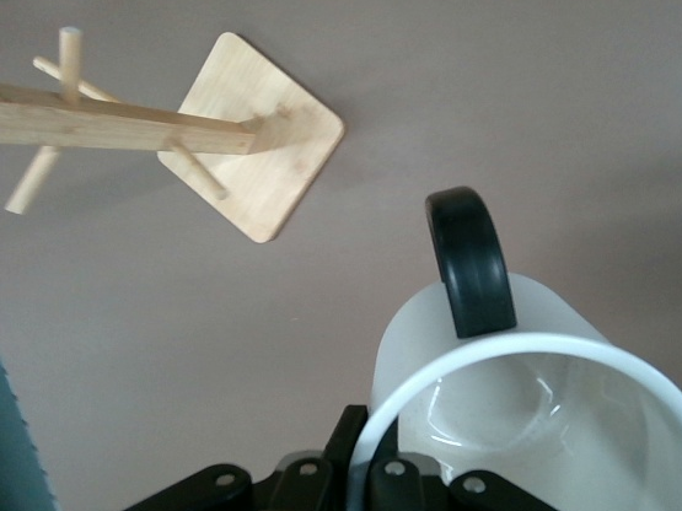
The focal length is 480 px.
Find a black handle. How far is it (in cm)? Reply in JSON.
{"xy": [473, 273], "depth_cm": 11.6}
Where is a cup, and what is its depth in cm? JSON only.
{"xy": [533, 402], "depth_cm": 19.7}
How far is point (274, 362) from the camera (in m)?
0.551
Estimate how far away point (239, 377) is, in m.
0.567
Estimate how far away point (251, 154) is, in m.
0.493
